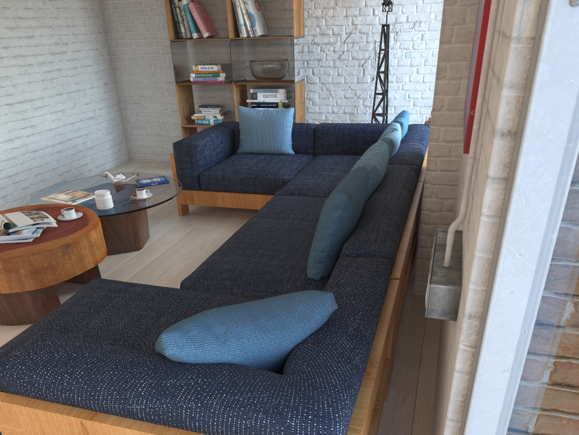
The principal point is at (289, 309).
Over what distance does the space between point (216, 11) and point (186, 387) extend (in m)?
5.09

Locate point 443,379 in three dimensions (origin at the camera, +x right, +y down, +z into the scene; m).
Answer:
(0.49, 0.22, 1.57)

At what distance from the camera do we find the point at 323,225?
215cm

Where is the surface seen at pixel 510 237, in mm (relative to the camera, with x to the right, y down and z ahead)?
(387, -126, 865)

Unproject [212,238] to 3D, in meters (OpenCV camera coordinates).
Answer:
(-0.60, -0.56, 3.87)

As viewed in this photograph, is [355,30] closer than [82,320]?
No

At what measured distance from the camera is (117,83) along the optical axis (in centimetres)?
582

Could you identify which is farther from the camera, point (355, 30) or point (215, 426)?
point (355, 30)

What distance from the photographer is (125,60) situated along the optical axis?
5.66m

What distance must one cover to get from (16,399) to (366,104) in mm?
4695

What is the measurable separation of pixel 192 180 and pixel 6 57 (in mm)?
2063

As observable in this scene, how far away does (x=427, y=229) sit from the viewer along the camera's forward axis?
2.77 meters

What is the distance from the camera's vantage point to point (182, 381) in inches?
50.7

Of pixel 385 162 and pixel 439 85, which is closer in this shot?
pixel 439 85

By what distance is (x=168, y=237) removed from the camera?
3.93 meters

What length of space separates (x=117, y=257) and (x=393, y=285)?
2.37 meters

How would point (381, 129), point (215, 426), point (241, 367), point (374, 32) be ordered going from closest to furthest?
1. point (215, 426)
2. point (241, 367)
3. point (381, 129)
4. point (374, 32)

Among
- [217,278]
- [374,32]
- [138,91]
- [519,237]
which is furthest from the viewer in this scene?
[138,91]

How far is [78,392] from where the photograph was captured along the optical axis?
1.33m

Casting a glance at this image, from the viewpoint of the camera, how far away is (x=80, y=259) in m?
2.79

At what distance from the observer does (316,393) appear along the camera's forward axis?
4.03 feet

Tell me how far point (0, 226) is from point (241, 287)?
1496mm

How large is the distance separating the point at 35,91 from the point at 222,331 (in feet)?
14.9
